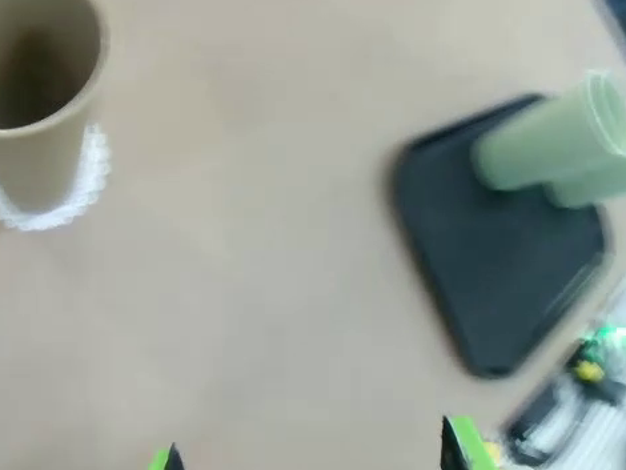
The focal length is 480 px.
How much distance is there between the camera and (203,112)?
0.370 metres

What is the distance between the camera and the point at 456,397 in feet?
1.439

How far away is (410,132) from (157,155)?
247mm

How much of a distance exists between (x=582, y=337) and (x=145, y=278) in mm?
793

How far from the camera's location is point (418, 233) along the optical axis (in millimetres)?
433

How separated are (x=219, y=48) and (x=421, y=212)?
0.772 ft

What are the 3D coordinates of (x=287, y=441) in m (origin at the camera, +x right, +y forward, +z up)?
(-0.021, 0.353, -0.160)

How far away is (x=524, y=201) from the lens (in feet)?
1.729

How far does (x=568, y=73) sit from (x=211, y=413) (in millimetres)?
683

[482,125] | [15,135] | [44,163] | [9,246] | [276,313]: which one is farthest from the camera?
[482,125]

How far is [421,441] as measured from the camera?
409 mm

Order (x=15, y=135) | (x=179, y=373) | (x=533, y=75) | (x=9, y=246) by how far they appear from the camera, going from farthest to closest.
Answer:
(x=533, y=75) > (x=179, y=373) > (x=9, y=246) > (x=15, y=135)

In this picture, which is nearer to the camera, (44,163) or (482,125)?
(44,163)

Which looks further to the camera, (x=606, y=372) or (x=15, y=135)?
(x=606, y=372)

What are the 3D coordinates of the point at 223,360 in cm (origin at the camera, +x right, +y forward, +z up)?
(-6.6, 34.3, -9.1)

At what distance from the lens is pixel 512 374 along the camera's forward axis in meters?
0.476

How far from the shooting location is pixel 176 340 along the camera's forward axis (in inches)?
12.99

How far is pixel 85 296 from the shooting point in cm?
30.6

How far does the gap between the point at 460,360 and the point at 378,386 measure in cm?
10.1

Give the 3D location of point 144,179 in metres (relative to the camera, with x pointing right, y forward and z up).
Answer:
(-0.124, 0.340, 0.042)

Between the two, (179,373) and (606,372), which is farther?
(606,372)

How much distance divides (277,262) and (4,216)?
0.209 meters

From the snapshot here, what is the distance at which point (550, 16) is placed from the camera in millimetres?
662
